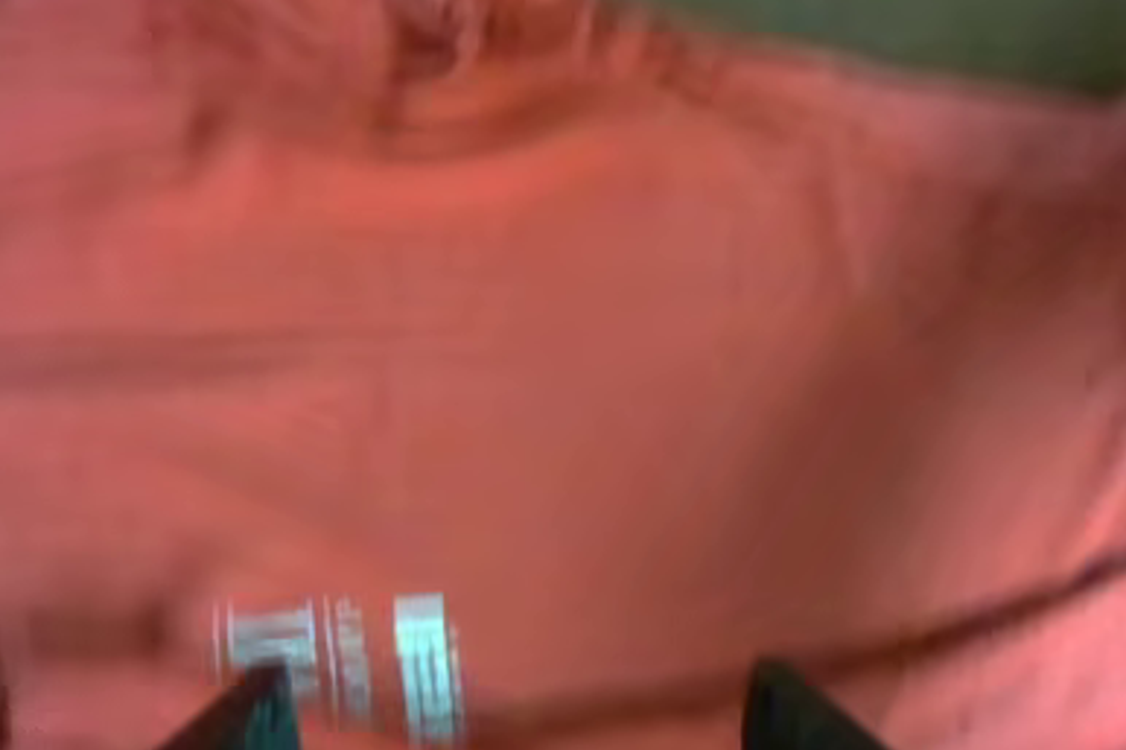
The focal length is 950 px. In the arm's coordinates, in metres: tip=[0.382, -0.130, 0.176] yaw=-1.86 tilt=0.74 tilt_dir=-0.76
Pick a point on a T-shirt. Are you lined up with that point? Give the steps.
T-shirt: pixel (398, 325)
Going straight down, the gripper lands at: (271, 608)
Offset right in the image ~ 0.033 m
Offset up in the image ~ 0.084 m
Image right, in the arm's axes = (cos(yaw), sin(yaw)) = (cos(-1.86), sin(-1.86)) = (-0.285, -0.958)
Image up, in the arm's axes = (-sin(yaw), cos(yaw)) = (0.958, -0.285)
Move = offset right * image right + offset up * image up = 0.033 * (-0.285, -0.958) + 0.084 * (0.958, -0.285) = (0.071, -0.056) m
New position = tip + move = (0.382, -0.130) + (0.071, -0.056) = (0.453, -0.186) m
Distance to move = sqrt(0.071**2 + (-0.056)**2) = 0.090 m
Lined up (within 0.02 m)? 0.090 >= 0.02, so no
